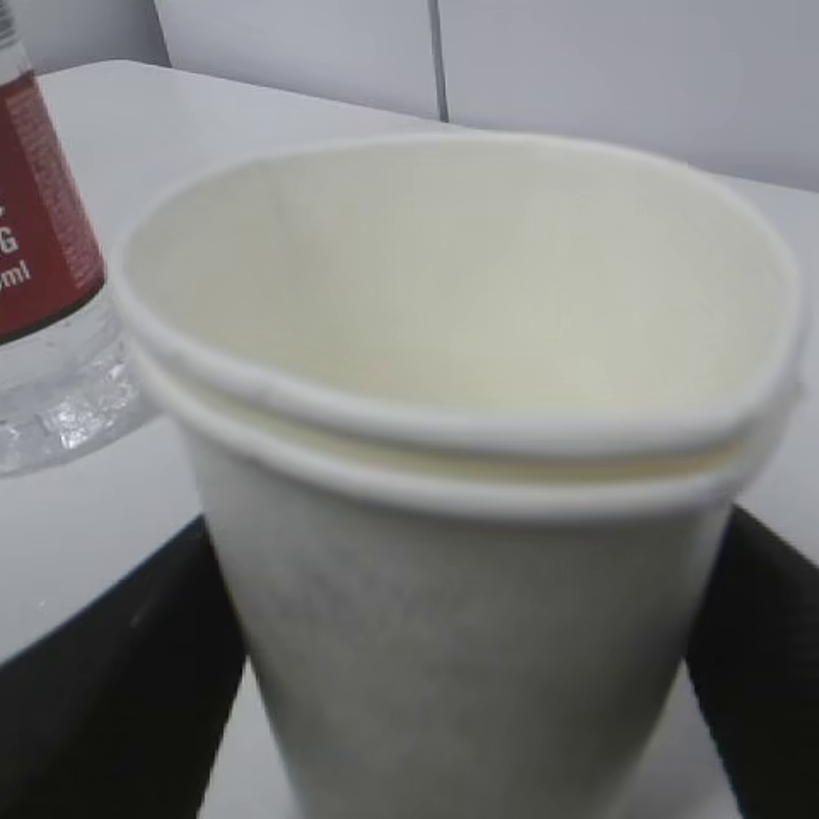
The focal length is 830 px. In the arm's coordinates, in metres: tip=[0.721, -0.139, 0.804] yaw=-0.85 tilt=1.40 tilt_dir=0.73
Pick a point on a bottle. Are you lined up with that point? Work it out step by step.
Bottle: at (31, 388)
Going straight down, the gripper lands at: (475, 729)
Offset right in the image ≈ -0.106 m
Offset up in the image ≈ 0.087 m
Image right, in the arm's axes = (cos(yaw), sin(yaw)) = (cos(-0.85), sin(-0.85)) = (0.660, -0.751)
Image up, in the arm's axes = (-sin(yaw), cos(yaw)) = (0.751, 0.660)
Move = offset right × image right + offset up × image up = -0.106 × (0.660, -0.751) + 0.087 × (0.751, 0.660) = (-0.005, 0.137) m
New position = tip + move = (0.721, -0.139) + (-0.005, 0.137) = (0.716, -0.002) m
Distance to move = √((-0.005)² + 0.137²) = 0.137 m
Lined up (within 0.02 m)? 0.137 ≥ 0.02, so no
